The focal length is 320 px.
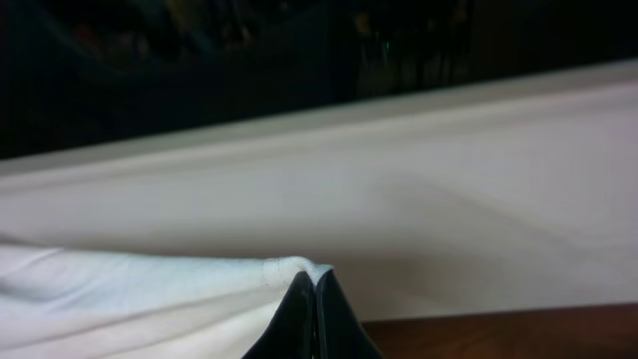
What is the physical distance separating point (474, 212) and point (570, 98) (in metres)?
0.16

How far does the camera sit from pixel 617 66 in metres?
0.33

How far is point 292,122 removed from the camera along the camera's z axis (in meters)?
0.37

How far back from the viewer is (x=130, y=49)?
1.127 feet

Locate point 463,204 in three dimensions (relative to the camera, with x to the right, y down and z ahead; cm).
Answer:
(18.1, 3.3, 39.7)

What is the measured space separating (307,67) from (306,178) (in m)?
0.12

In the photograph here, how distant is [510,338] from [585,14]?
1.459ft

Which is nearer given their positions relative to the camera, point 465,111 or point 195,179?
point 465,111

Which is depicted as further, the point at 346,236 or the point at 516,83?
the point at 346,236

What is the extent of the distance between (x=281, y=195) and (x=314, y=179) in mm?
48

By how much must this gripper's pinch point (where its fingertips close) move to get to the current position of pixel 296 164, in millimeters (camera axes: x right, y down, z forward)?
(-22, -51, 274)

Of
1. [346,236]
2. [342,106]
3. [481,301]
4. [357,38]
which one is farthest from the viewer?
[481,301]

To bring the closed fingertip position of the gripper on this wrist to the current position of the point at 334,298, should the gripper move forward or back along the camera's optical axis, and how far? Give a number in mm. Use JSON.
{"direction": "back", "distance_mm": 21}

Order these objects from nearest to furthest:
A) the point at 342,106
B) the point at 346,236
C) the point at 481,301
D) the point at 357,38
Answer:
the point at 357,38
the point at 342,106
the point at 346,236
the point at 481,301

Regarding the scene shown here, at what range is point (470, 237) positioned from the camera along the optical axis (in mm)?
429

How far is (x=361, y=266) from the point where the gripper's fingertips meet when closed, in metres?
0.39

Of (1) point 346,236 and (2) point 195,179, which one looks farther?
(1) point 346,236

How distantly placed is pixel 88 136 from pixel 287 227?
0.28 m

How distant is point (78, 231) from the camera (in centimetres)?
44.1

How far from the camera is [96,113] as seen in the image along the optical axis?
1.257ft

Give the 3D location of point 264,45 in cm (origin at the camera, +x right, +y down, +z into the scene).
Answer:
(-5.3, -13.7, 33.4)

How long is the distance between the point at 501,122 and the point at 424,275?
0.25 m

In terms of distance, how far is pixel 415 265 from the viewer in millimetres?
463

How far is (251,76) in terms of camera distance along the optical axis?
13.91 inches

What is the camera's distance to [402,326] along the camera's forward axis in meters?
0.54

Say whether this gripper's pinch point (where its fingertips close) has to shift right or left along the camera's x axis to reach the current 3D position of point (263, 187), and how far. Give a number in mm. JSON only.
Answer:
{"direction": "left", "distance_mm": 63}

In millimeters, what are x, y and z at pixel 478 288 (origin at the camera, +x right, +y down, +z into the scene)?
(249, 170, 494)
